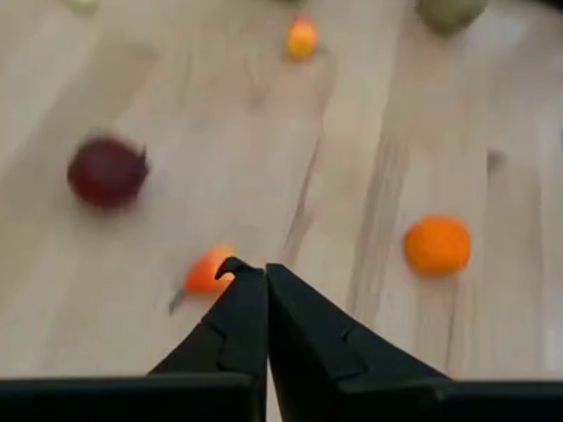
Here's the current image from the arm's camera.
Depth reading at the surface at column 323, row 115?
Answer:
Approximately 37.5 centimeters
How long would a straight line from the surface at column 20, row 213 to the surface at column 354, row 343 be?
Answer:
Approximately 25.9 centimeters
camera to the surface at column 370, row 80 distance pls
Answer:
Approximately 41.1 centimeters
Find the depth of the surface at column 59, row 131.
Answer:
Approximately 29.7 centimeters
